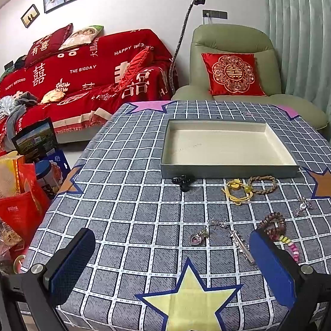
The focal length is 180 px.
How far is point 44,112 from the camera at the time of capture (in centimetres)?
127.8

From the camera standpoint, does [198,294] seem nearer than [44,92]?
Yes

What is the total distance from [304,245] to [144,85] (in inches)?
43.90

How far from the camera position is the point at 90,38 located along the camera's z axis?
4.657 ft

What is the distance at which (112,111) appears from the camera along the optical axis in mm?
1178

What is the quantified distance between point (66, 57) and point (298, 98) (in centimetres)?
214.7

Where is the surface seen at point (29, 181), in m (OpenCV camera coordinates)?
(-0.414, 0.042, 0.445)

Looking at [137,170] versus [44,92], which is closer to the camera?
[137,170]

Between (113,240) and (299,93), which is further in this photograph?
(299,93)

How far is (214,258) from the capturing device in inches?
8.76

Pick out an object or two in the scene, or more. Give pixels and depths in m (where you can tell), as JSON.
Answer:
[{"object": "green armchair", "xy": [238, 71], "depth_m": 1.119}, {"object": "empty grey tray", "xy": [228, 171], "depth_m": 0.333}, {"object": "red sofa", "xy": [85, 73], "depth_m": 1.575}, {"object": "silver charm", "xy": [302, 205], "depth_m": 0.264}, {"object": "silver clip", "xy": [240, 242], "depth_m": 0.231}, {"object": "yellow cord bracelet", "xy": [238, 192]}]

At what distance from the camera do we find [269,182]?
32.5 centimetres

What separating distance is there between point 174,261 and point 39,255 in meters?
0.223

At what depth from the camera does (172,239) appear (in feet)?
0.829

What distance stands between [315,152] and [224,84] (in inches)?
35.49

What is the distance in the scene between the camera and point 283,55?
116.2 cm

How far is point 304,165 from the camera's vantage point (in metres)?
0.359

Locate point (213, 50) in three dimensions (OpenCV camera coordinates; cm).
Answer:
(37.1, -92.8, 123.4)
